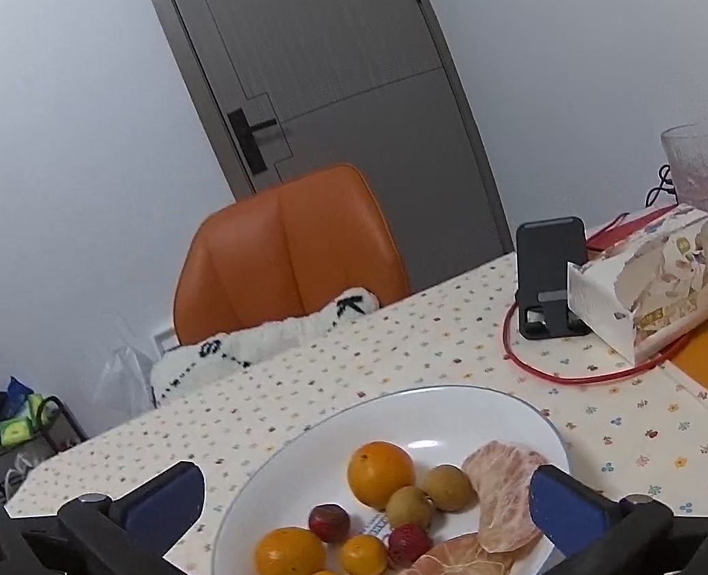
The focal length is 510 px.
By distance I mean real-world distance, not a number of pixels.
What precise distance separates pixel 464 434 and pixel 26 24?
204.5 cm

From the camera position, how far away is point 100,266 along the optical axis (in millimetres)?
1730

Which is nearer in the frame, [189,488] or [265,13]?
[189,488]

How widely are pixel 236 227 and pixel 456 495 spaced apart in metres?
0.782

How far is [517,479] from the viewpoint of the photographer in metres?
0.228

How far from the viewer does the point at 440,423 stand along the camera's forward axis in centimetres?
32.5

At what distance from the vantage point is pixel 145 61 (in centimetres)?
156.7

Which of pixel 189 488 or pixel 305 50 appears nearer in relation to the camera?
pixel 189 488

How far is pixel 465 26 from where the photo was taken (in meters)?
1.482

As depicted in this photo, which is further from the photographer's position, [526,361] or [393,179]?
[393,179]

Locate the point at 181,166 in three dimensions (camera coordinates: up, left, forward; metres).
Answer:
(0.435, 0.605, 1.693)

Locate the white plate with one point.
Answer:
(459, 407)

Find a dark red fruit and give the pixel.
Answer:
[329,523]

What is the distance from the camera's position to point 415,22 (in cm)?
166.5

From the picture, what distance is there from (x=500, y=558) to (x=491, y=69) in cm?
153.8

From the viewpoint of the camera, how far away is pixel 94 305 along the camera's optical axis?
1.760 metres

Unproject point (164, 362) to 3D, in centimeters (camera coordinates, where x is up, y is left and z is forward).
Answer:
(-13.7, 36.3, 92.3)

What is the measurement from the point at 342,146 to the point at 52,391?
150.0 cm

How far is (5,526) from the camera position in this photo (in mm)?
66
